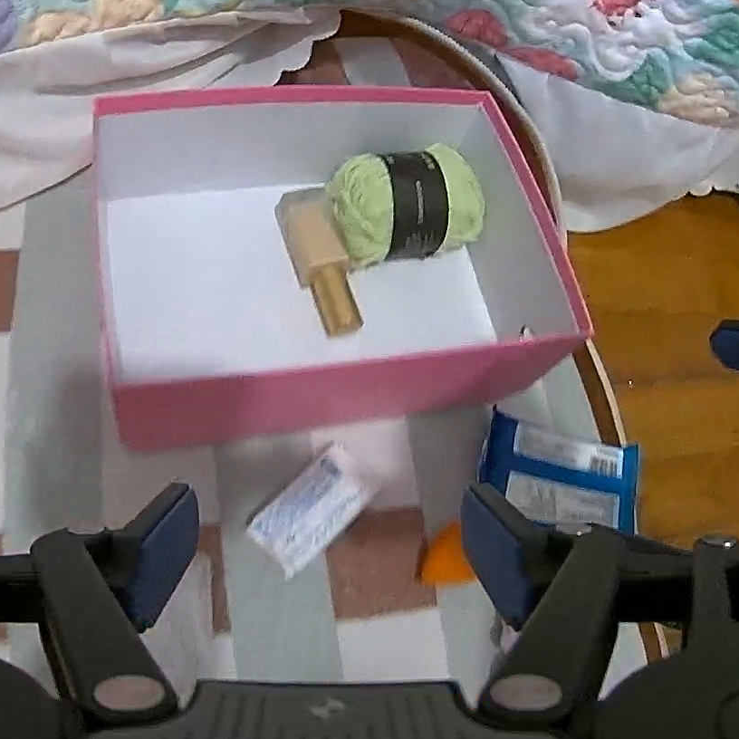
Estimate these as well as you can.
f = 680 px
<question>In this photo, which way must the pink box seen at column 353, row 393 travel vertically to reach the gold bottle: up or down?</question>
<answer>Up</answer>
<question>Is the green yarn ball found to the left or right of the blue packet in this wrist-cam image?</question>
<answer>Left</answer>
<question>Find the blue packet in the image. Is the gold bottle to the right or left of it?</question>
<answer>Left</answer>
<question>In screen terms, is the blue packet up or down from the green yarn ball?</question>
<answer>Down</answer>
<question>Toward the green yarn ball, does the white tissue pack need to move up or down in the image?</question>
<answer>Up</answer>
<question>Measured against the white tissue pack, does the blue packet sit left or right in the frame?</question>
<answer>Right</answer>
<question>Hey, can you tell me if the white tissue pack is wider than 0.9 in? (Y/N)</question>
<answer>Y</answer>
